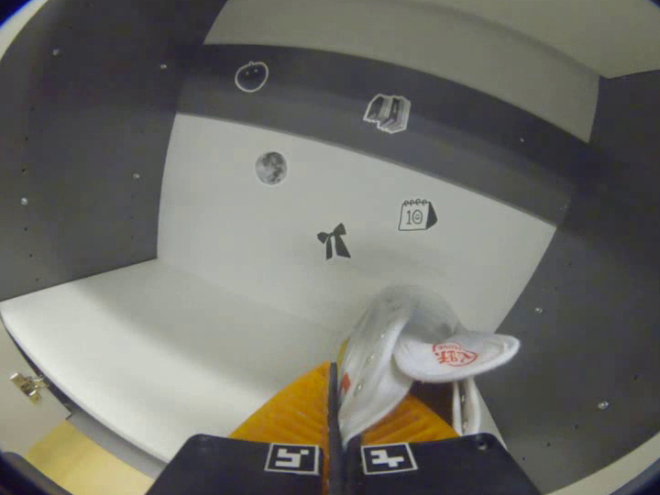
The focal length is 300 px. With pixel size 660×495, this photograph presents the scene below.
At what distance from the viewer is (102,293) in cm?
26.6

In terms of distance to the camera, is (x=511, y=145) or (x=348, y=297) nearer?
(x=511, y=145)

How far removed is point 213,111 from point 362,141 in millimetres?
197

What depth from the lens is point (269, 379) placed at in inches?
9.56

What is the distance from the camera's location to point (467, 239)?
30.1cm

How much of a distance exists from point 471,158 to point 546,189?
0.322ft

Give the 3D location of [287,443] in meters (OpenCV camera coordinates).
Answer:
(-0.014, 0.071, 0.074)

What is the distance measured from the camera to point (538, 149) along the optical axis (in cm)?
24.5

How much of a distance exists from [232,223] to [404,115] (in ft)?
0.835

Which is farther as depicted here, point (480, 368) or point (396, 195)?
point (396, 195)

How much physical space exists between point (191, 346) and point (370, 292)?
0.217 metres

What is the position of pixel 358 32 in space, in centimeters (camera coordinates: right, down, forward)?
(3.0, -27.8, 24.8)

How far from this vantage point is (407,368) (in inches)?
4.33

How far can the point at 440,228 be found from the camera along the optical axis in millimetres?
305

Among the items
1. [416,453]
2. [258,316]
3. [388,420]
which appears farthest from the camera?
[258,316]

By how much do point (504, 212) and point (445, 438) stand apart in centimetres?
28.6

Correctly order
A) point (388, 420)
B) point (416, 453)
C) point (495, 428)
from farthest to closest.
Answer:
point (495, 428)
point (388, 420)
point (416, 453)

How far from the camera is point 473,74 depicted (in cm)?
23.7

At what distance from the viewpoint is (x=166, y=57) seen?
24.0 cm

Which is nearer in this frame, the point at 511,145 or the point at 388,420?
the point at 388,420

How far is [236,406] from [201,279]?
10.09 inches

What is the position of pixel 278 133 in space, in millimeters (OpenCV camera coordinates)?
(-60, -149, 312)

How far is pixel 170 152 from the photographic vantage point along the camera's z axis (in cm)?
34.4
